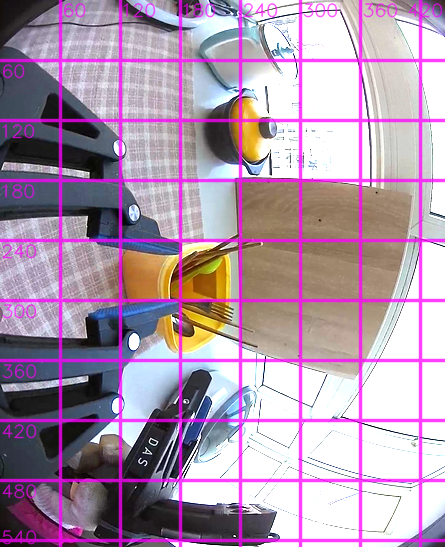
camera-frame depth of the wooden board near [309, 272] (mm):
485
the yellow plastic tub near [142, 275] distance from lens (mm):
266
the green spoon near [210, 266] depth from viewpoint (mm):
302
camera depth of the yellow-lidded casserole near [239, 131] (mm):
335
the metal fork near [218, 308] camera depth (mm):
332
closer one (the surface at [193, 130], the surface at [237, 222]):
surface at [193, 130]
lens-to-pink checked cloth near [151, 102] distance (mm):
263
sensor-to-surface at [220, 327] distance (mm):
330
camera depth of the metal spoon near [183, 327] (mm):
315
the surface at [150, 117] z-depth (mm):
273
